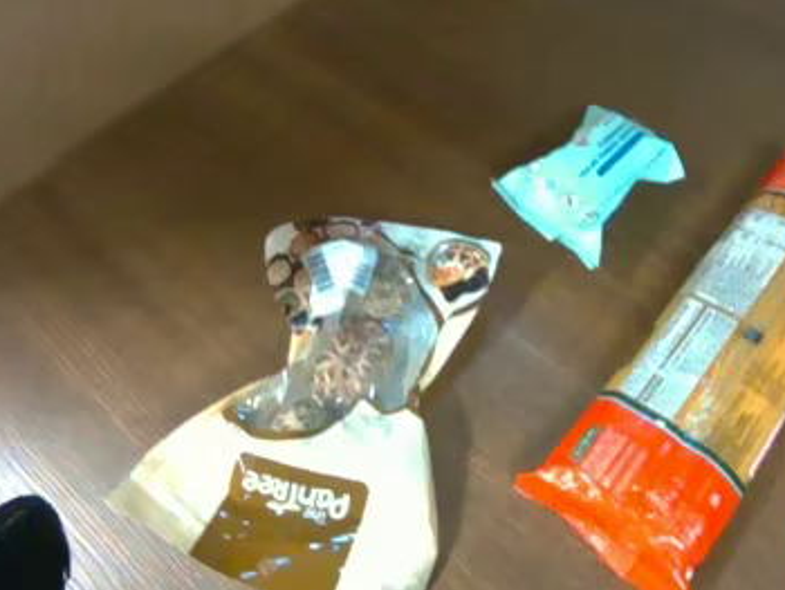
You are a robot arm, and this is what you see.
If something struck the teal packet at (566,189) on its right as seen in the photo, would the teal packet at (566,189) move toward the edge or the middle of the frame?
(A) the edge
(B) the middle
B
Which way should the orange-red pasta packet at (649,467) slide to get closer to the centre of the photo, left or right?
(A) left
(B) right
A
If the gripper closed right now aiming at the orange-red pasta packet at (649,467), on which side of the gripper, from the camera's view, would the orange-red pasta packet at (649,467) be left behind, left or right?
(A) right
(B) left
A
